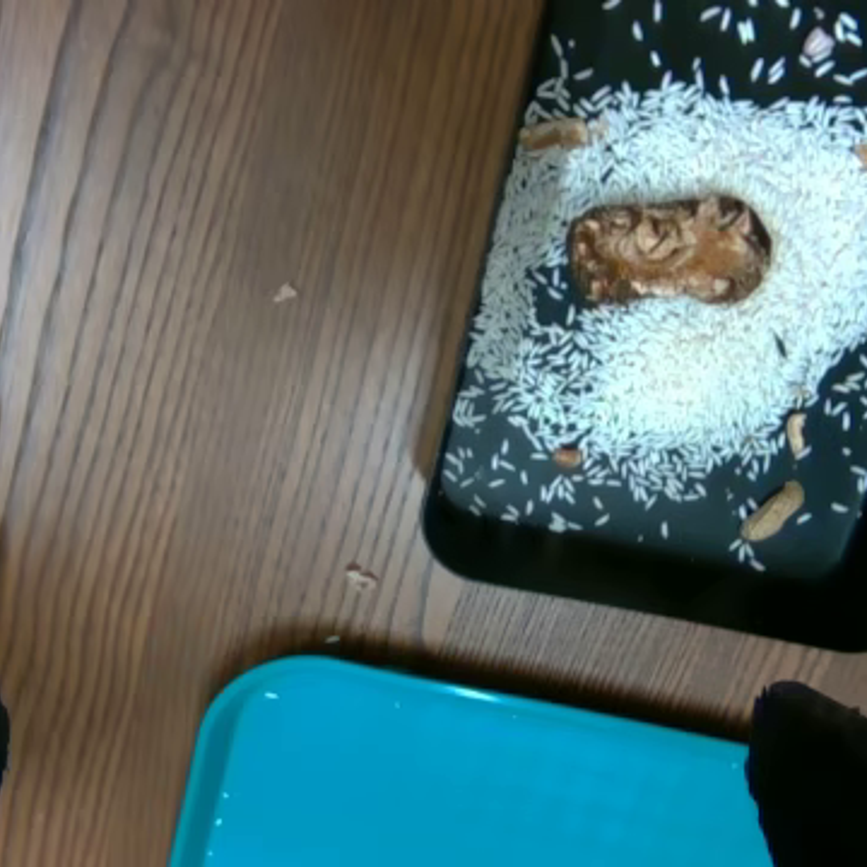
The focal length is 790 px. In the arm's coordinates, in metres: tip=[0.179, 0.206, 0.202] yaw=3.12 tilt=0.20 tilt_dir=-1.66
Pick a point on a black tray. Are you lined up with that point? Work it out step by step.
Black tray: pixel (841, 593)
Where the gripper would land: (371, 383)
Error right in the image ≈ 0.188 m
Error up in the image ≈ -0.079 m
Image right, in the arm's axes = (cos(yaw), sin(yaw)) = (cos(3.12), sin(3.12)) = (-1.000, 0.022)
Image up, in the arm's axes = (-sin(yaw), cos(yaw)) = (-0.022, -1.000)
Move = error right × image right + error up × image up = 0.188 × (-1.000, 0.022) + (-0.079) × (-0.022, -1.000) = (-0.186, 0.083) m
Target = tip + move = (0.179, 0.206) + (-0.186, 0.083) = (-0.007, 0.289) m
Distance to move = √((-0.186)² + 0.083²) = 0.204 m
Lined up (within 0.02 m)? 0.204 ≥ 0.02, so no
